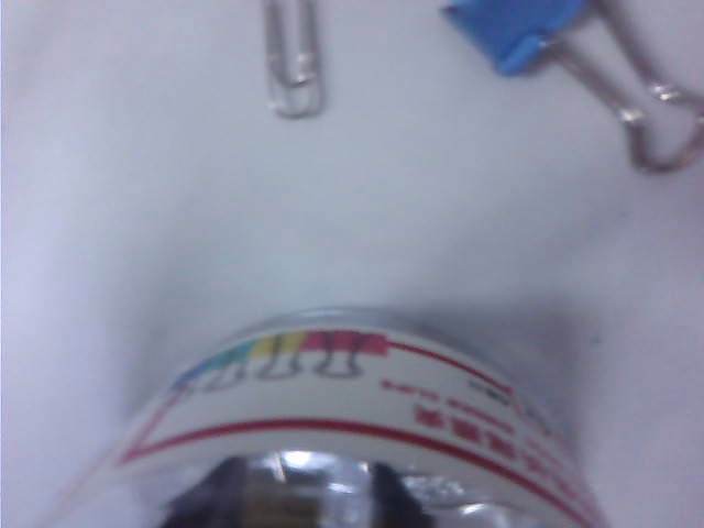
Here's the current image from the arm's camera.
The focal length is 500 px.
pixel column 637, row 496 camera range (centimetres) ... 10.6
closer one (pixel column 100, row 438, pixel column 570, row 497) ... pixel column 570, row 497
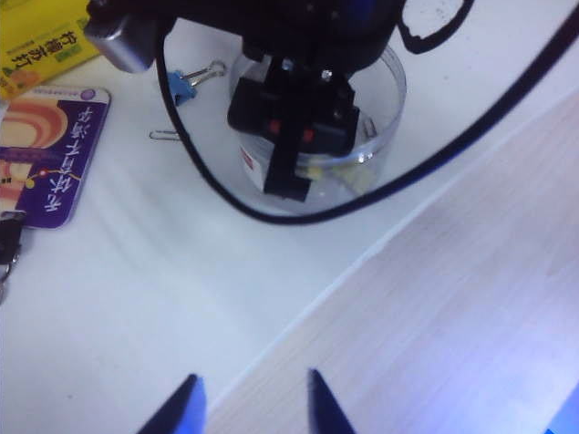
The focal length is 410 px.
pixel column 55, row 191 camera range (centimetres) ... 27.0
